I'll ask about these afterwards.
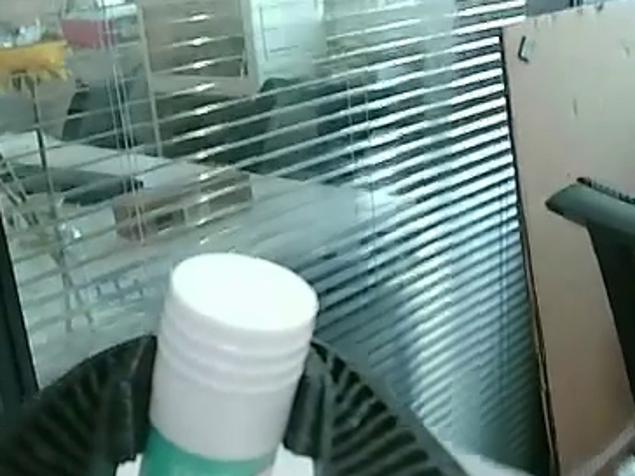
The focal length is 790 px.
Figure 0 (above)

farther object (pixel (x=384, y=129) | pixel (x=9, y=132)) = pixel (x=384, y=129)
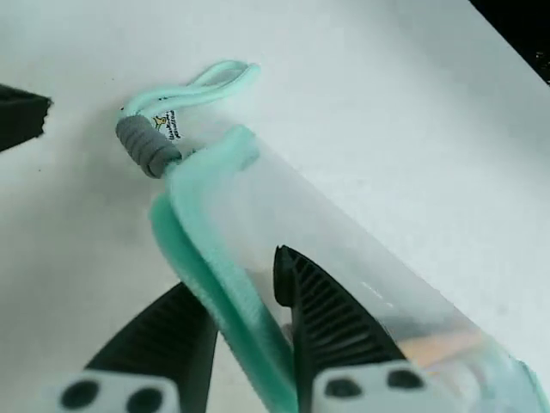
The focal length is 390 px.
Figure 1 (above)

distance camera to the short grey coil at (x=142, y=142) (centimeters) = 17
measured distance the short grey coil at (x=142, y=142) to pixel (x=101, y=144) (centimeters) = 5
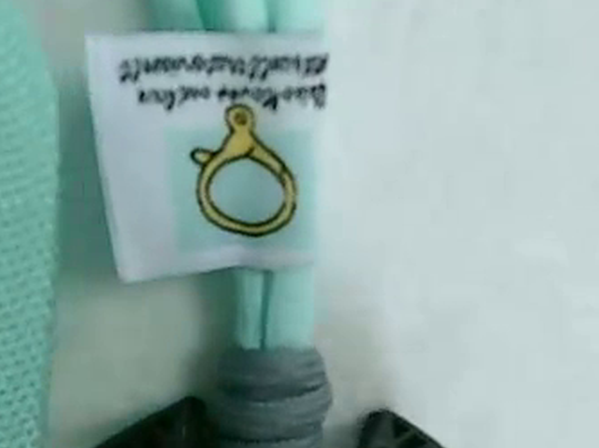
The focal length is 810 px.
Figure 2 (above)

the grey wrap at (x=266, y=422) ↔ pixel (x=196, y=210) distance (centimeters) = 3
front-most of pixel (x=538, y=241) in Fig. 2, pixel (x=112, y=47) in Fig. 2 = pixel (x=112, y=47) in Fig. 2
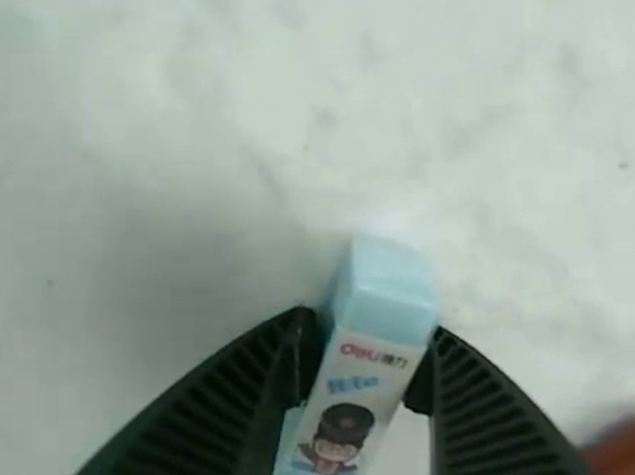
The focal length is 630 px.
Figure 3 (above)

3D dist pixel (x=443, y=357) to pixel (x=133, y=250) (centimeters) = 7
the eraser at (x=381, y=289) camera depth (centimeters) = 12
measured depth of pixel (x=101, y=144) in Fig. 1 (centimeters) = 20
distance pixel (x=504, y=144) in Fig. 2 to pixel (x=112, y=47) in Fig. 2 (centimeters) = 6
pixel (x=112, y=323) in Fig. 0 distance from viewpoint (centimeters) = 75
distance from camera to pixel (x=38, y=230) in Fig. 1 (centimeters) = 19
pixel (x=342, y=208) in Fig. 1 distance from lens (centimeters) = 22
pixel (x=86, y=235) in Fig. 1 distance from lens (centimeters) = 19
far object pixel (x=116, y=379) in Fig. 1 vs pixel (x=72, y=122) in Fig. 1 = pixel (x=72, y=122) in Fig. 1
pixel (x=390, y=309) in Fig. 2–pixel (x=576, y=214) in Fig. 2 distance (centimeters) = 3
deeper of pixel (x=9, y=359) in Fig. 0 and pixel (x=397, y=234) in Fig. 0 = pixel (x=397, y=234) in Fig. 0
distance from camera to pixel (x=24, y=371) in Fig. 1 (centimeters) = 17
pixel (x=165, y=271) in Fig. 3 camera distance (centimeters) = 14
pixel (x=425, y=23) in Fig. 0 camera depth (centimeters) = 102
